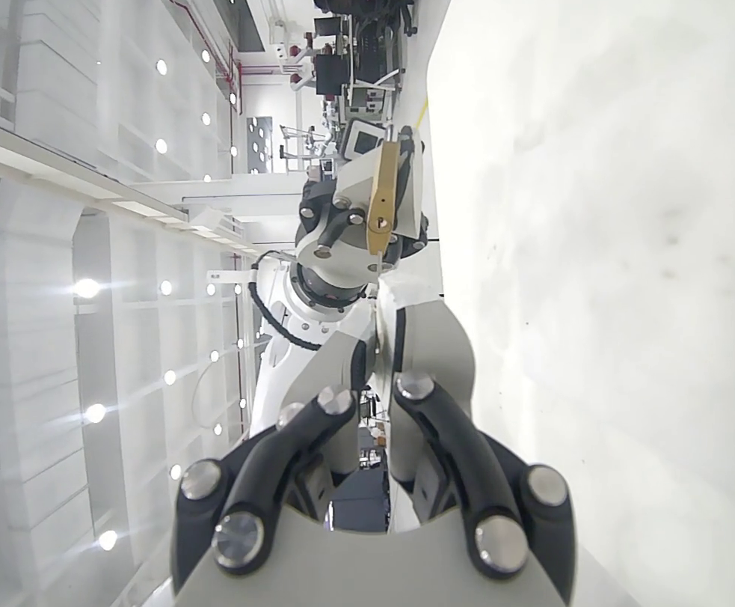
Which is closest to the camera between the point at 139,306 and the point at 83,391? Closer: the point at 83,391
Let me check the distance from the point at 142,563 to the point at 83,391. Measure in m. Straight line: 2.36 m.
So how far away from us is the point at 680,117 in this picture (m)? That's 0.16 m.
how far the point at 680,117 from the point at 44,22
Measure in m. They're about 4.46 m apart.
